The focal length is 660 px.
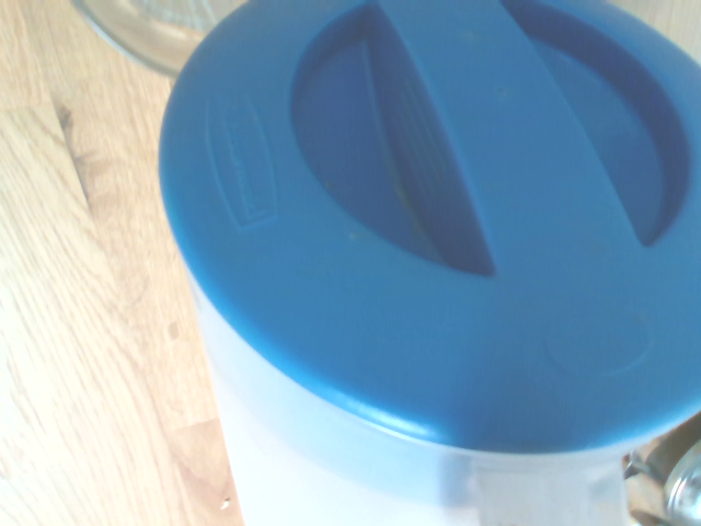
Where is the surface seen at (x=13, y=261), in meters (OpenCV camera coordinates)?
(-0.180, 0.002, 0.357)

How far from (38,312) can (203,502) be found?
0.193 meters

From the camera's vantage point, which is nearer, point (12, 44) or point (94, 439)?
point (12, 44)

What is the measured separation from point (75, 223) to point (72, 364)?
0.094 meters

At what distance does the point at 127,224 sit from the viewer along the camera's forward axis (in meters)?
0.362

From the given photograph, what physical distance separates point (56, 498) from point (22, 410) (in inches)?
3.14

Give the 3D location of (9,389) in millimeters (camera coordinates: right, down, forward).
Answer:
(-201, 78, 394)

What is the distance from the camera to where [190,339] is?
40.9 centimetres

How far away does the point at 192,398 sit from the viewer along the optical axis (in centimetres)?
43.3

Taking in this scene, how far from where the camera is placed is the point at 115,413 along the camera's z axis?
42.3cm

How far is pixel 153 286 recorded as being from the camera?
1.264ft

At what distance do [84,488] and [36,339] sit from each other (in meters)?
0.126

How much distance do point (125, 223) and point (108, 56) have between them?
3.49 inches

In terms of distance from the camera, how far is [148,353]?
1.337 feet

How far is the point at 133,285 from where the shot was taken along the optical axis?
0.382 meters

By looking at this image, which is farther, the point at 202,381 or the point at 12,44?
the point at 202,381

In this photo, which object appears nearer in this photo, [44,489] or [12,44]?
[12,44]

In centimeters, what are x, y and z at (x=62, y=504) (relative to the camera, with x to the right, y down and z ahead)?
(-19.4, 16.6, 45.0)

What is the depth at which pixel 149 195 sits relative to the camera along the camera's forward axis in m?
0.357

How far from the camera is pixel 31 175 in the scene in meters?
0.337

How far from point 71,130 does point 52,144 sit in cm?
1.2
